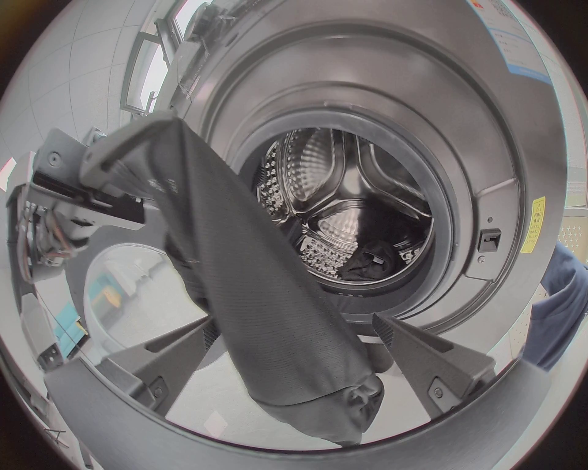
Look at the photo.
Q1. Estimate how far the spot at pixel (261,108) lies from the dark clothes at (367,259) in the physical scene. Roughly is fine. Reply in plain English.
A1. Just about 320 millimeters.

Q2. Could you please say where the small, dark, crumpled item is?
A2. It is at the bottom of the metal drum, inside the machine.

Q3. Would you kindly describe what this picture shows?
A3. A gripper holds a dark grey piece of fabric in front of an open front-loading washing machine, with another dark item inside its metal drum.

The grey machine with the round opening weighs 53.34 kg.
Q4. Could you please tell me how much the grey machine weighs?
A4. 53.34 kg

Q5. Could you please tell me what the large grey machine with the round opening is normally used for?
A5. Washing laundry

